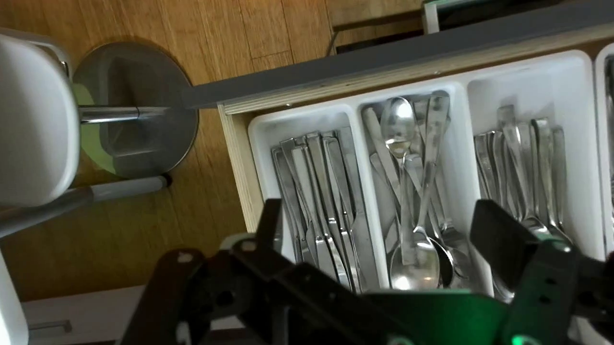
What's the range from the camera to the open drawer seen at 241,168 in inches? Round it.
15 inches
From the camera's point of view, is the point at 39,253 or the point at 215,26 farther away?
The point at 39,253
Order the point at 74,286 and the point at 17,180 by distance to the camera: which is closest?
The point at 17,180
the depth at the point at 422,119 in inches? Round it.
16 inches
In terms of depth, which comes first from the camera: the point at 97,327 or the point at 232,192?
The point at 97,327
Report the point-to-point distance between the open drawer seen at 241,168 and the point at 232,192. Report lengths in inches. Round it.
34 inches
